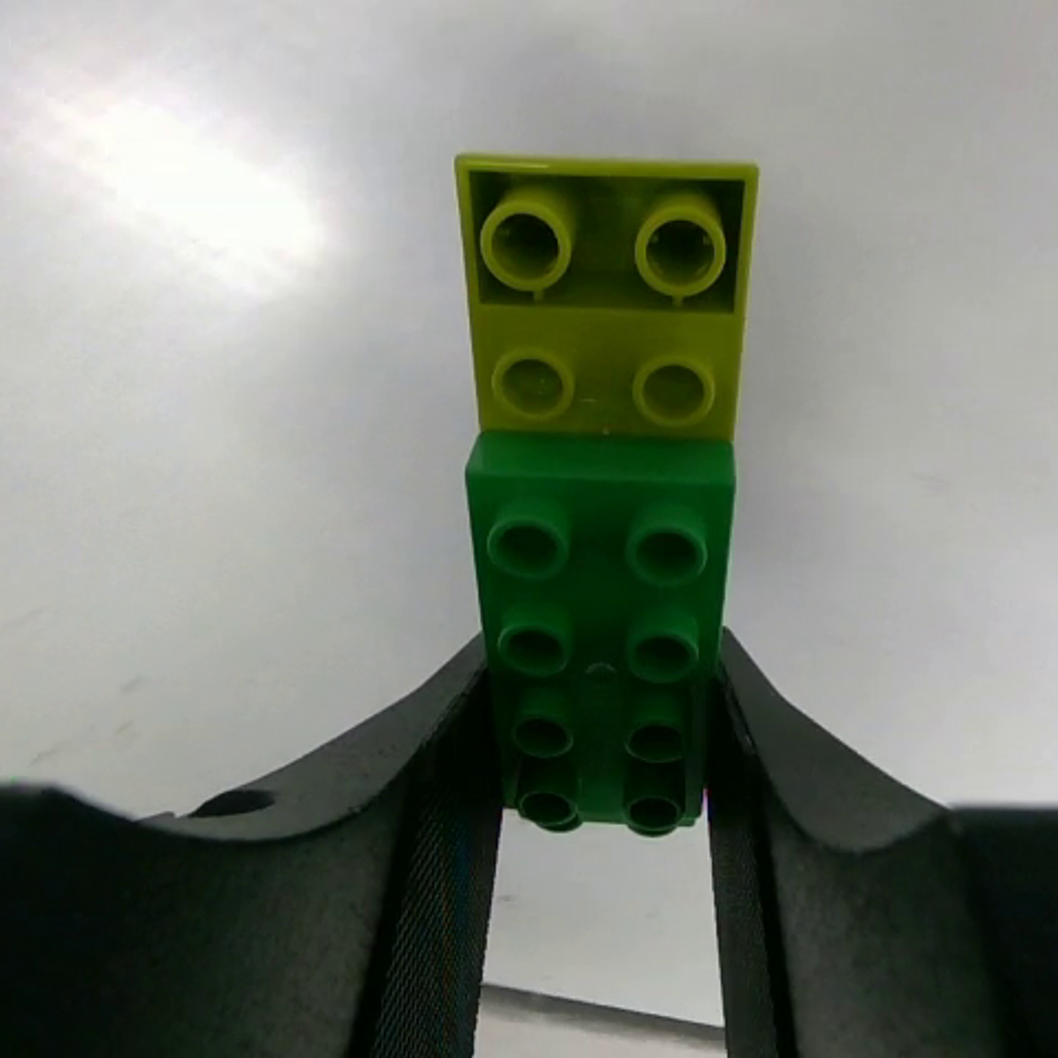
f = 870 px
Input: What's the actual width across the green brick located at (598, 530) in centimetres? Reply in plain English.
Output: I'd estimate 3.1 centimetres.
Input: What depth would a depth sensor at the camera report for the green brick located at (598, 530) in centimetres? Reply in plain English.
Output: Somewhere near 10.5 centimetres.
